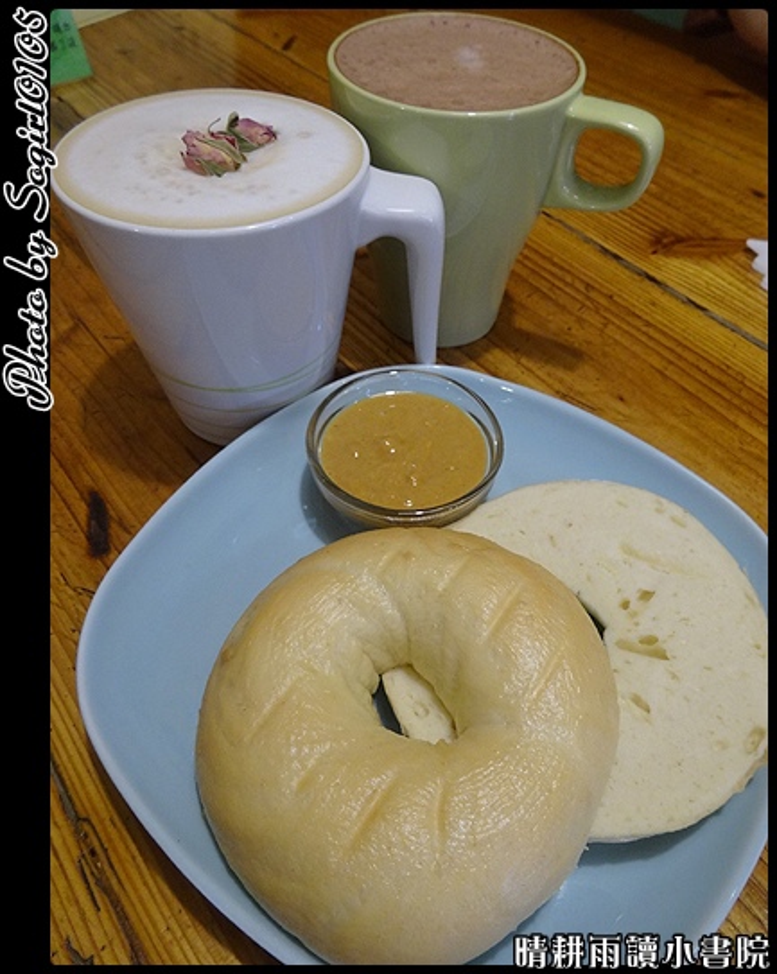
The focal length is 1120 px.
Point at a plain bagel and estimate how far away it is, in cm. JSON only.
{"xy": [386, 790], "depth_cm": 26.4}
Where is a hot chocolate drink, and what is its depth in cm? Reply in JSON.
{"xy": [456, 61], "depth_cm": 37.1}
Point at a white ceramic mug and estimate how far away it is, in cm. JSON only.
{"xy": [239, 244], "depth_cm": 30.4}
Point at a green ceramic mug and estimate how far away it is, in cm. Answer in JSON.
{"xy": [478, 144], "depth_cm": 34.6}
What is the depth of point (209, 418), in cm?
37.0
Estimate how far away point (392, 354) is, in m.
0.422
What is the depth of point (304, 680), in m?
0.281
